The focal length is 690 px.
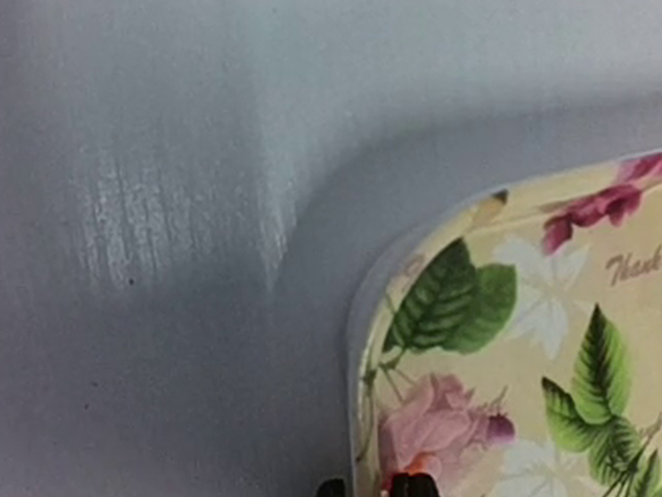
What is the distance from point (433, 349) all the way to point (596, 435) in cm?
4.7

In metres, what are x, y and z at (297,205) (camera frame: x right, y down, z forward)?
(-0.004, -0.005, 0.088)

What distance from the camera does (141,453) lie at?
8.6 cm

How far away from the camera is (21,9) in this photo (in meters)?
0.068

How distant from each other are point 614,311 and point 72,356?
0.295ft

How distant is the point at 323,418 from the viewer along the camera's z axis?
0.097 m

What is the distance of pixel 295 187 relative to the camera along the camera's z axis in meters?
0.087

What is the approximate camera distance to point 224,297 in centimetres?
8.6

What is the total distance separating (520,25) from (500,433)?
66mm

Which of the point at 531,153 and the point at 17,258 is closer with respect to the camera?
the point at 17,258

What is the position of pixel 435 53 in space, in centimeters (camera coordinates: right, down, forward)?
(1.4, -2.7, 9.2)

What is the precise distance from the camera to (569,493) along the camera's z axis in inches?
4.85

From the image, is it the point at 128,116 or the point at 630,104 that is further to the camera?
the point at 630,104

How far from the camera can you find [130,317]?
0.268 ft

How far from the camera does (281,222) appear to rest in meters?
0.088

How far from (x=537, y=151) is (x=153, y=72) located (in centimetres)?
6.0

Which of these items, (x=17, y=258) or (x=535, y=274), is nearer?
(x=17, y=258)

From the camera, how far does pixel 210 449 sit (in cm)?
9.0

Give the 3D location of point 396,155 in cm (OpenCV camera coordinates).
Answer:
(0.9, -1.3, 9.3)

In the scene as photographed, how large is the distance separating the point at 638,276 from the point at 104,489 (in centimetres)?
9.6
